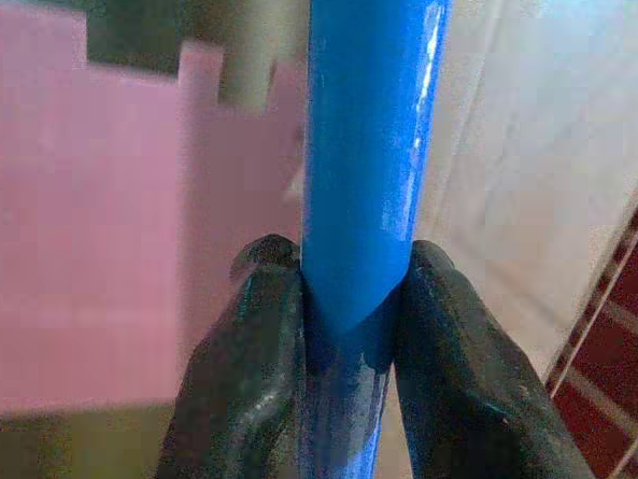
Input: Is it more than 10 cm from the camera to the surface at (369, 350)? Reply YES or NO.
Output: NO
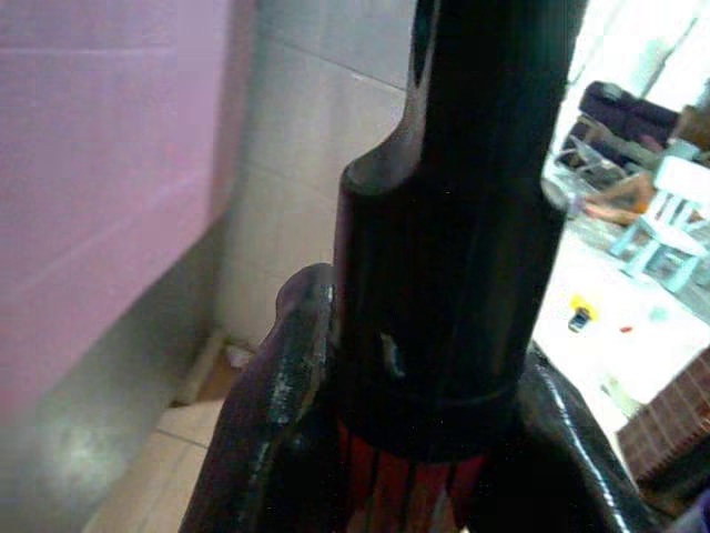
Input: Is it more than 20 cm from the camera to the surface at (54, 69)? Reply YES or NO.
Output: YES
